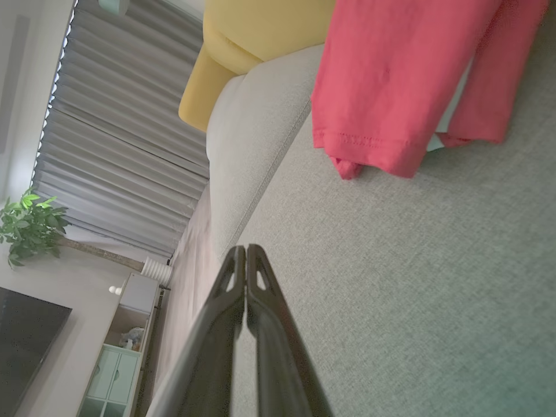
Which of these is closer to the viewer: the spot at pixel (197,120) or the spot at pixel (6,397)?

the spot at pixel (6,397)

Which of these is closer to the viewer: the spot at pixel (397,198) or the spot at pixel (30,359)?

the spot at pixel (397,198)

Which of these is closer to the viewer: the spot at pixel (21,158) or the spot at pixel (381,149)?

the spot at pixel (381,149)

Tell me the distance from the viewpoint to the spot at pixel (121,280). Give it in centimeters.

Approximately 317 cm.

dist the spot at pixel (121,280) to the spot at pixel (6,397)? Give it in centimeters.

It comes to 165 cm.

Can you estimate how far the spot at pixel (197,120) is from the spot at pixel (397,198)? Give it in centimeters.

I'd say 280 cm.

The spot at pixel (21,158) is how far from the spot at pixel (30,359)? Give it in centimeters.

About 252 cm apart.

